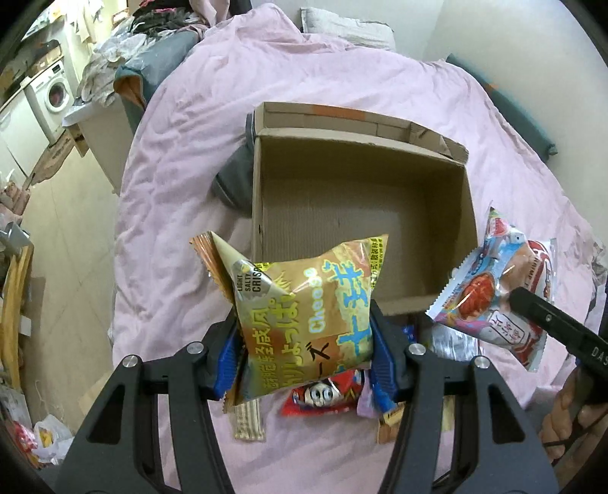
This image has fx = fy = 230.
Q: From the camera's point of view, is the cardboard box near [361, 213] more than 50 cm away? (Y/N)
A: N
Q: how far apart the cardboard box near [361, 213] and the spot at [359, 85]
Give it in centimeters.
A: From the cardboard box near [361, 213] to the spot at [359, 85] it is 55 cm.
Q: camera to the spot at [390, 201] distance pls
Give it in centimeters.
A: From the lens, the spot at [390, 201] is about 34 cm away.
Q: Please report the distance between the lens and the spot at [360, 256]. Give it in centimeters.
A: The spot at [360, 256] lies at roughly 10 cm from the camera.
